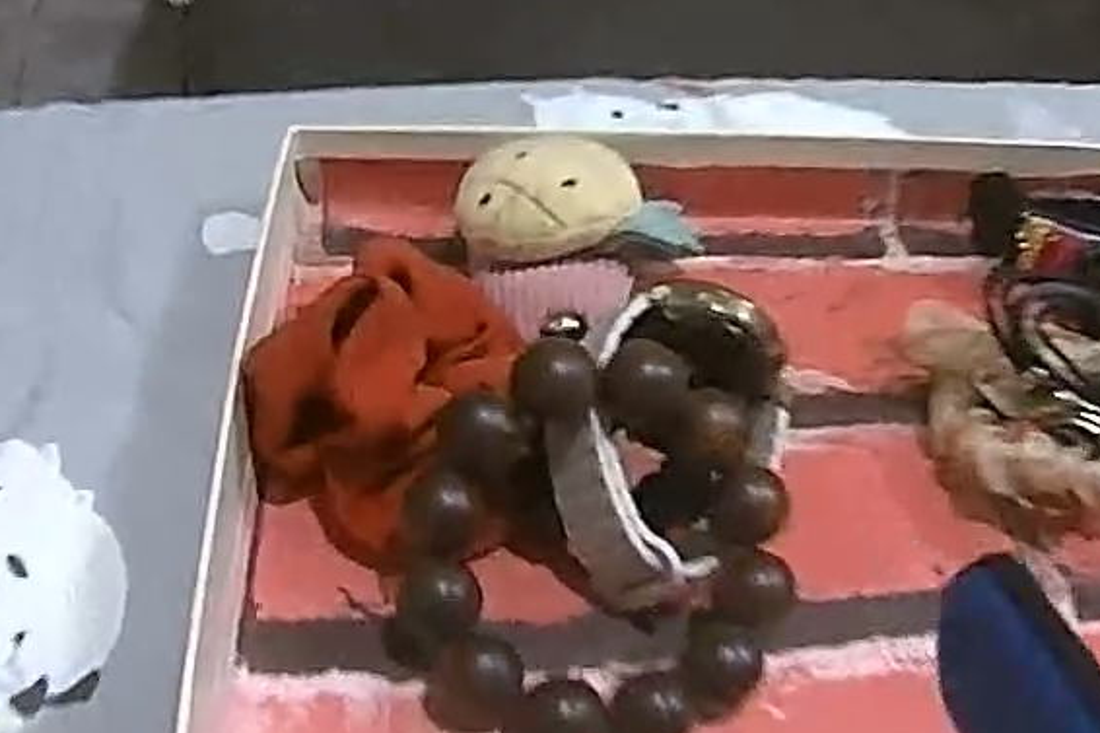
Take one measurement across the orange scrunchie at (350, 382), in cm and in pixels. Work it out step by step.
Real span ≈ 7.3 cm
Edge pixels: (302, 499), (438, 262)
Span in the image = √((438 - 302)² + (499 - 262)²) = 273 px
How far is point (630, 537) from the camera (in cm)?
25.5
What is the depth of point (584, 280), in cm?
34.3
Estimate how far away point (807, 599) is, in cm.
27.2
